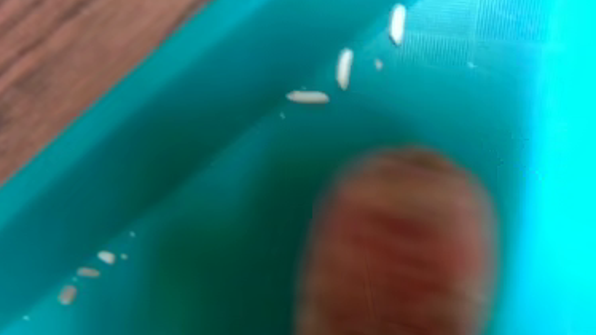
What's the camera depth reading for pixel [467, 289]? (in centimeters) 7.5 centimetres
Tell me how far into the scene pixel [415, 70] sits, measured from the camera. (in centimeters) 8.8 centimetres
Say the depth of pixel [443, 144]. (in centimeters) 8.9 centimetres
